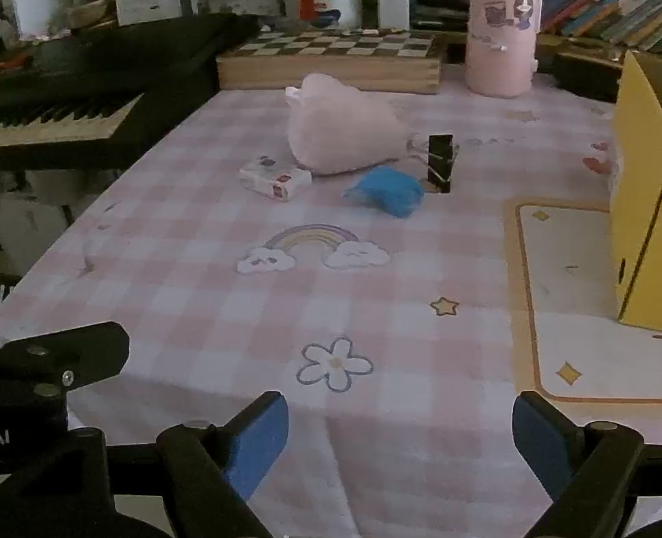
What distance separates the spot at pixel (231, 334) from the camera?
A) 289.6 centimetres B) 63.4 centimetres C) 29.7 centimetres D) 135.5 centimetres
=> C
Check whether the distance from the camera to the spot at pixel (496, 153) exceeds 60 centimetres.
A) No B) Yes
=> A
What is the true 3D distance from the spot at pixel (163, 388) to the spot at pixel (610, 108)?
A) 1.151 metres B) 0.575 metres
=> B
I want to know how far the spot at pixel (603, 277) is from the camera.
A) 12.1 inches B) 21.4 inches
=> A
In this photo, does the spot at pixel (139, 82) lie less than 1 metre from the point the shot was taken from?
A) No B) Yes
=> B
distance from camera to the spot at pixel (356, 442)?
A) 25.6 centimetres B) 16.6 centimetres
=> A
